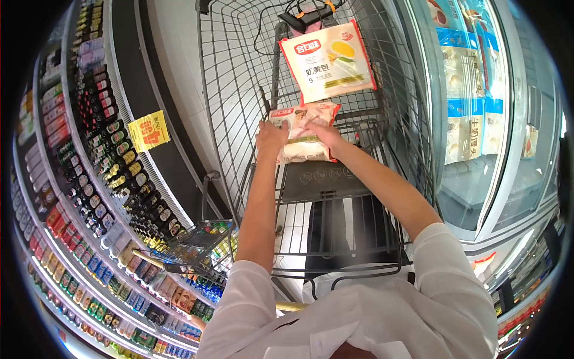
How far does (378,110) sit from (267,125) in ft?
1.312

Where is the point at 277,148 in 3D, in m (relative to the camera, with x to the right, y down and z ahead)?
(-0.036, -0.069, 0.426)

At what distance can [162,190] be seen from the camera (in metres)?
1.085

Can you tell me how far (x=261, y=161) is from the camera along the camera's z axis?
0.419 metres

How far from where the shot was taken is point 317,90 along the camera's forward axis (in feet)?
1.615

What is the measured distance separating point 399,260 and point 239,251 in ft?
1.033

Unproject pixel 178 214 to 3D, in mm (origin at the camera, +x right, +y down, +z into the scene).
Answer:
(-877, 282, 1197)

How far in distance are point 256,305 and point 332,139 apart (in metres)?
0.376

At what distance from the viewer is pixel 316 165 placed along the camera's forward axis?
0.529 m

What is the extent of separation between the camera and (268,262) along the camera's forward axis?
1.082ft

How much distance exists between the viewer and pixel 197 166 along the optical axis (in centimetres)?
130.3

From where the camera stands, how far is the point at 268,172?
0.393m

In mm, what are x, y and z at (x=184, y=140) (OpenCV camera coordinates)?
(-852, -296, 1249)

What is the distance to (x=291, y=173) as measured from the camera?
0.551 metres

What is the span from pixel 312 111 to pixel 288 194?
0.249m

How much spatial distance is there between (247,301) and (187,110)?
1344 millimetres

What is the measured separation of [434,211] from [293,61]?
51.5cm

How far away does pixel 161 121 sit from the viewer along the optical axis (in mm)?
896
